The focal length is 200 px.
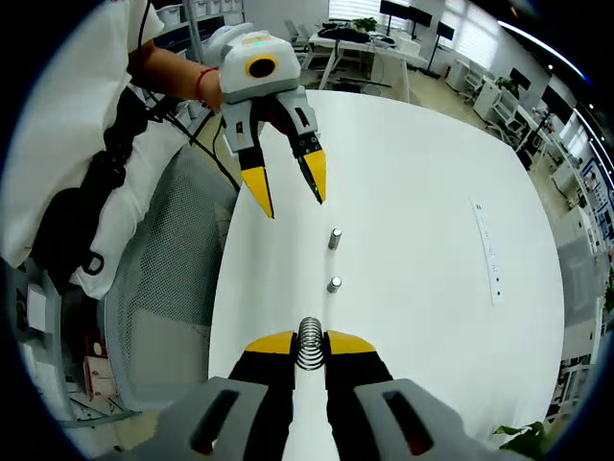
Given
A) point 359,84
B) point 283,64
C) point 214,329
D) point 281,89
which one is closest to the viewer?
point 283,64

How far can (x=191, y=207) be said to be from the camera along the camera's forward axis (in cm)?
32.5

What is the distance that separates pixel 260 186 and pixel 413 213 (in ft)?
1.119

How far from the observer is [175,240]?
29.7 cm

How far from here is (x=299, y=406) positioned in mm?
242

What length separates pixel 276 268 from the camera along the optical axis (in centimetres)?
34.2

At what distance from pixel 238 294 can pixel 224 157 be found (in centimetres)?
156.0

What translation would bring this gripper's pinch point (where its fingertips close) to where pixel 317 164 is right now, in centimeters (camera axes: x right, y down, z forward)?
(0.2, -12.9, 5.3)

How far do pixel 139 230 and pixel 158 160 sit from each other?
11.3 cm

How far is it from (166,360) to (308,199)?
1.308 feet

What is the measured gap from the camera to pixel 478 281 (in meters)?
0.322

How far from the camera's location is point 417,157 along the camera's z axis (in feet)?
1.527

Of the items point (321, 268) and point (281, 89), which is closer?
point (281, 89)

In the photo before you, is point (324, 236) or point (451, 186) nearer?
point (324, 236)

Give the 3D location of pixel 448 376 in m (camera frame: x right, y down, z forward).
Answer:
(0.260, 0.263, 0.247)

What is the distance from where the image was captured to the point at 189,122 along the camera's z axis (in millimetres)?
1496

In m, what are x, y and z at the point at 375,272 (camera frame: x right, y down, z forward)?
(0.113, 0.060, 0.339)

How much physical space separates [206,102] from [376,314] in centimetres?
41.5

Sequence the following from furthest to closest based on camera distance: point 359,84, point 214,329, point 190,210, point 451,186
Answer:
1. point 359,84
2. point 451,186
3. point 190,210
4. point 214,329

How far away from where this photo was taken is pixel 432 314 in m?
0.302

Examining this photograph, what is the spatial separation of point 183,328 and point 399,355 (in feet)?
1.226

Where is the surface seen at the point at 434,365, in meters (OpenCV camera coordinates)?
(0.223, 0.231, 0.261)

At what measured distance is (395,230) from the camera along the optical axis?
1.220 feet

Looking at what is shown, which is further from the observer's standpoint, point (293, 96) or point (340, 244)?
point (340, 244)

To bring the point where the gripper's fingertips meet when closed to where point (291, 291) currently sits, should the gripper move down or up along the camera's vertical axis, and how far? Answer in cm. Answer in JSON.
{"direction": "down", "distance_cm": 2.7}

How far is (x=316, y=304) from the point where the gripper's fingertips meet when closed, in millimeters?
197

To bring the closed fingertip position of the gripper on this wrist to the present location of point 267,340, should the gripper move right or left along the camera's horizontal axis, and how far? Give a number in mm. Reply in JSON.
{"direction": "left", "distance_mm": 26}
